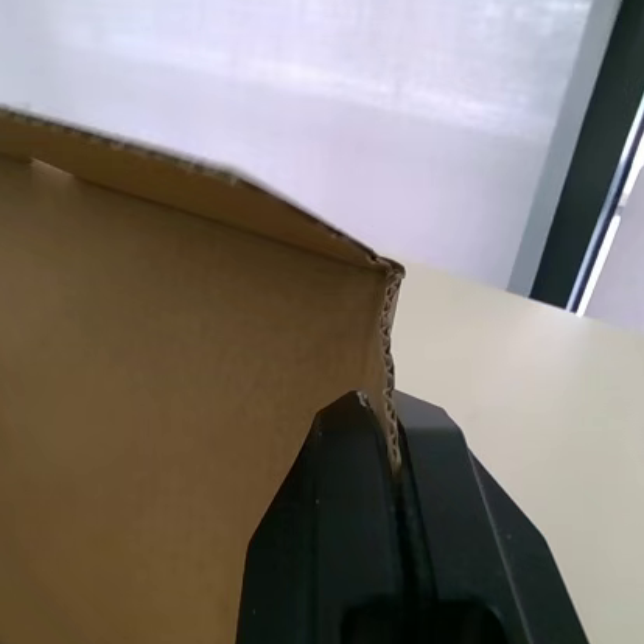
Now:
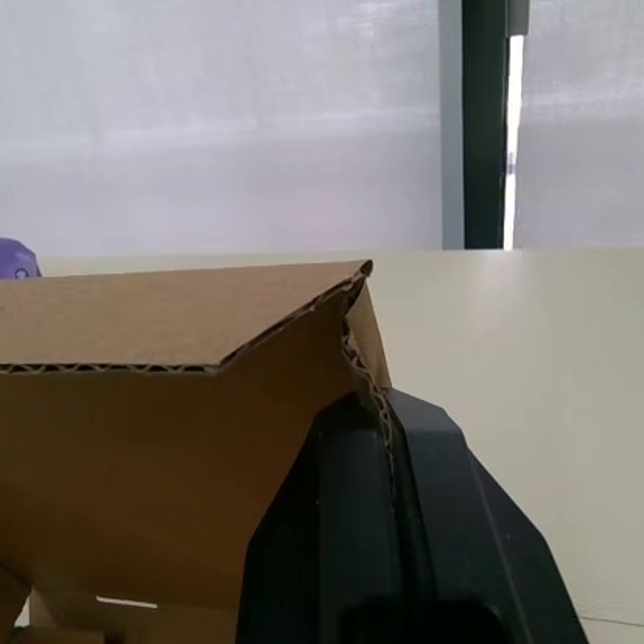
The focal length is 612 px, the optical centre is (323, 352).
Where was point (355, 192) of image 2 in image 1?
[437, 193]
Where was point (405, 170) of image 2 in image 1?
[497, 185]
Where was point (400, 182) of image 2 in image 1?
[488, 197]
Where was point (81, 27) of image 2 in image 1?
out of view
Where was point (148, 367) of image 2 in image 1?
on the gripper
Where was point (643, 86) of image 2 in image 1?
out of view
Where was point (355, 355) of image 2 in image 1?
on the gripper
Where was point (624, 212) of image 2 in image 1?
out of view
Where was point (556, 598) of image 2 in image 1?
on the gripper
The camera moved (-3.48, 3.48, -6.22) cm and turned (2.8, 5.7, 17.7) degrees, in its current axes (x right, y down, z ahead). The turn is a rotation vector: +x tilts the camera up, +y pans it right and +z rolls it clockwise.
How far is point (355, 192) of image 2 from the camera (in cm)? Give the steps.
In image 1: (437, 193)
Lens distortion: small
With the camera's turn undone = (437, 193) rotated by (-2.8, -5.7, -17.7) degrees = (327, 208)
Disparity in x = 327 - 355 = -28 px
Pixels from centre = 327 - 323 = 4 px
Depth = (focal length × move right - pixels from centre × move ahead) / disparity = (612 × (-3.48) - 4 × (-6.22)) / (-28) = (-2129.76 - (-24.88)) / (-28) = -2104.88 / (-28) = 75.2 cm
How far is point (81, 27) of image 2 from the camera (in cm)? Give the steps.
In image 1: out of view, so can't triangulate
Estimated depth ≈ 72.9 cm
